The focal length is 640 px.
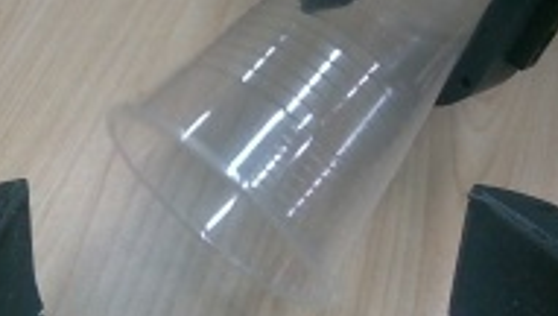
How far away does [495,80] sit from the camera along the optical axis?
0.180m

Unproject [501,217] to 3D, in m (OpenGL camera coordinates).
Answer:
(0.031, -0.009, -0.094)

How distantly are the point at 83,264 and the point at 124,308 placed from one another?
0.023 metres

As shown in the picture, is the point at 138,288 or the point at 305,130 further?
the point at 138,288

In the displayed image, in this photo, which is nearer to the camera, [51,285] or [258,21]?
[258,21]

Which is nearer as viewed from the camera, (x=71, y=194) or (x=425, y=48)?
(x=425, y=48)

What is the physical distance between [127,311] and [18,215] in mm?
116

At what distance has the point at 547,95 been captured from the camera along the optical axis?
0.837 feet

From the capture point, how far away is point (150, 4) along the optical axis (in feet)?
0.968

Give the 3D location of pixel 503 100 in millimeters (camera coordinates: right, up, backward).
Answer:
(82, 21, -253)

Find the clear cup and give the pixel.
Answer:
[314,103]

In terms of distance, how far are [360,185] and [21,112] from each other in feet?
0.532

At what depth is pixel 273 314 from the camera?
0.197 metres

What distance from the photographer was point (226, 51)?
0.150 meters

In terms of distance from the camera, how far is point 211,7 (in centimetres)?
29.3

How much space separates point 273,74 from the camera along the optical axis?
0.145 metres

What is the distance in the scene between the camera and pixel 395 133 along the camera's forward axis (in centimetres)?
15.8

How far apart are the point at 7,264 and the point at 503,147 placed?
195mm
